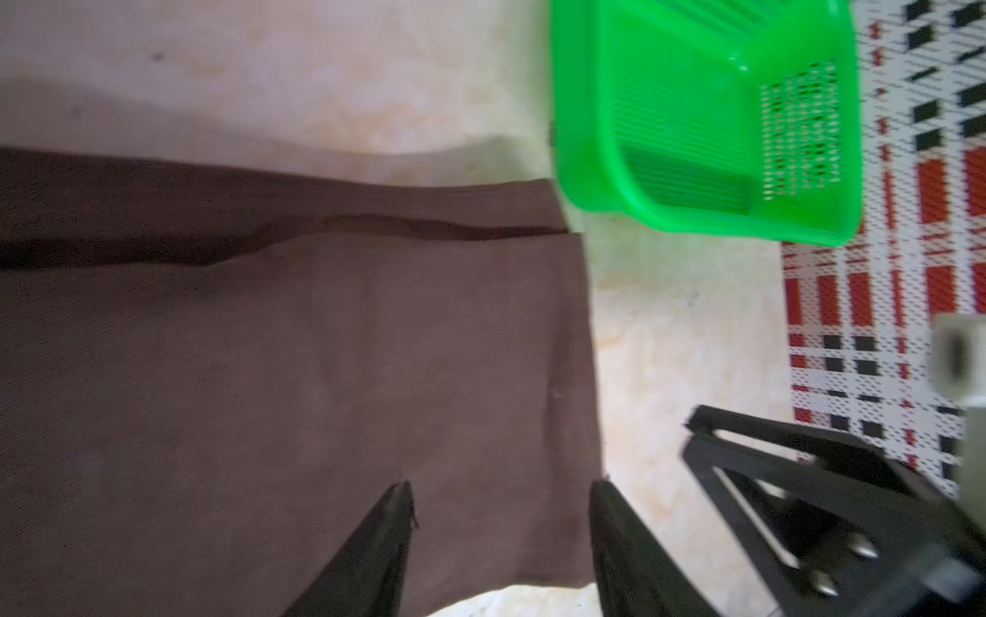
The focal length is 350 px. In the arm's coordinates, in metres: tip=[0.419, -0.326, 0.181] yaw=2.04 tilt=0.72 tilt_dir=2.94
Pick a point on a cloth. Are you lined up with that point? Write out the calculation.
Cloth: at (272, 343)
Where the gripper would land if lowered straight down: (398, 411)
Gap right in the picture ≈ -0.066 m
Gap up in the picture ≈ 0.039 m
Picture right, in the arm's axes = (cos(yaw), sin(yaw)) = (cos(2.04), sin(2.04)) = (-0.452, 0.892)
Picture up, in the arm's axes = (-sin(yaw), cos(yaw)) = (-0.892, -0.452)
Move = gap right × picture right + gap up × picture up = -0.066 × (-0.452, 0.892) + 0.039 × (-0.892, -0.452) = (-0.005, -0.076) m
New position = tip + move = (0.419, -0.326) + (-0.005, -0.076) = (0.414, -0.402) m
Length of the move = √((-0.005)² + (-0.076)²) = 0.076 m
Lined up (within 0.02 m)? 0.076 ≥ 0.02, so no
